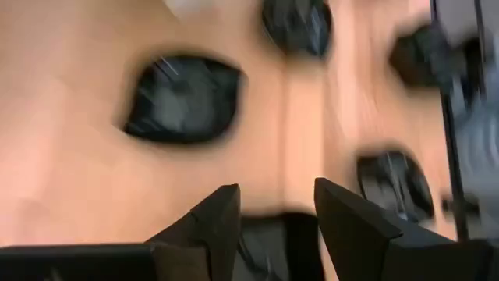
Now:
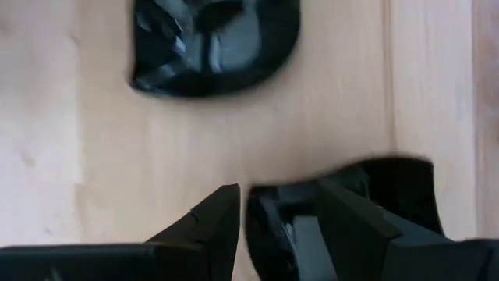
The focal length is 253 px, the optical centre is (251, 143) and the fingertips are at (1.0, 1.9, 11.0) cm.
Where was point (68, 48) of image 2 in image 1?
[55, 87]
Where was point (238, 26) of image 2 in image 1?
[194, 103]
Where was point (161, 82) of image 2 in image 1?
[149, 130]
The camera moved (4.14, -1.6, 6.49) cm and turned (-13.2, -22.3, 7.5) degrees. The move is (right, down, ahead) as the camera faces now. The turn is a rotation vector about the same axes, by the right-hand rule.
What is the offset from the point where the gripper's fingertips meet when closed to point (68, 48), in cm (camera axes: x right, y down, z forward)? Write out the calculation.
Same point in image 1: (55, 87)
Lens distortion: small
Without the rotation = (55, 87) rotated by (13.2, 22.3, -7.5) degrees = (166, 56)
Parallax in x = 166 - 68 = 98 px
Pixels from centre = 166 - 251 = -85 px
Depth = (focal length * move right - pixels from centre * move ahead) / parallax = (253 * 4.14 - (-85) * 6.49) / 98 = (1047.42 - (-551.65)) / 98 = 1599.07 / 98 = 16.3 cm
Right of the camera ~ -12.0 cm
Down from the camera ~ -6.2 cm
From the fingertips = (right, down, depth) - fingertips = (-12.0, -6.2, 16.3) - (1.0, 1.9, 11.0) = (-13.0, -8.1, 5.3) cm
Between the fingers? no
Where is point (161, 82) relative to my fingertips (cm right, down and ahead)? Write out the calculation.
Same point in image 1: (149, 130)
Lens distortion: small
Without the rotation = (149, 130) rotated by (13.2, 22.3, -7.5) degrees = (247, 79)
Parallax in x = 247 - 161 = 86 px
Pixels from centre = 247 - 251 = -4 px
Depth = (focal length * move right - pixels from centre * move ahead) / parallax = (253 * 4.14 - (-4) * 6.49) / 86 = (1047.42 - (-25.96)) / 86 = 1073.38 / 86 = 12.5 cm
Right of the camera = (x - centre x) * depth / focal length = (161 - 251) * 12.5 / 253 = -4.4 cm
Down from the camera = (y - centre y) * depth / focal length = (82 - 143) * 12.5 / 253 = -3.0 cm
From the fingertips = (right, down, depth) - fingertips = (-4.4, -3.0, 12.5) - (1.0, 1.9, 11.0) = (-5.4, -4.9, 1.5) cm
Between the fingers? no
